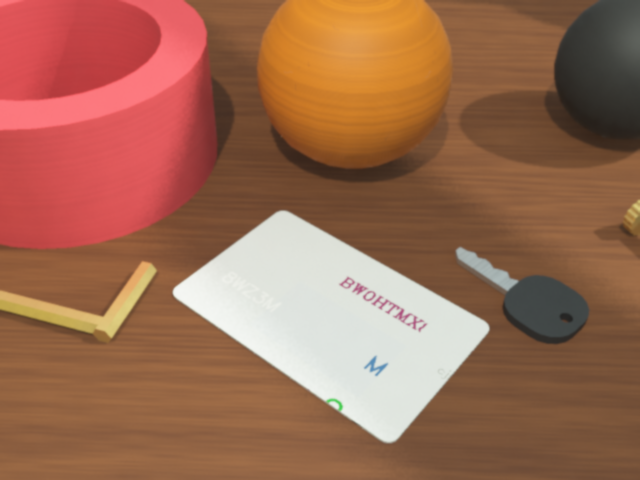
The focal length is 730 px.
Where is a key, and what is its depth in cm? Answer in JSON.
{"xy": [533, 301], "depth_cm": 22.8}
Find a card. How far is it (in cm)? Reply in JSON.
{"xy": [335, 322], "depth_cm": 22.4}
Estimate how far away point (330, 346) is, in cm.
21.7
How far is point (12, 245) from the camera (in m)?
0.247
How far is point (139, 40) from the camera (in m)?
0.286
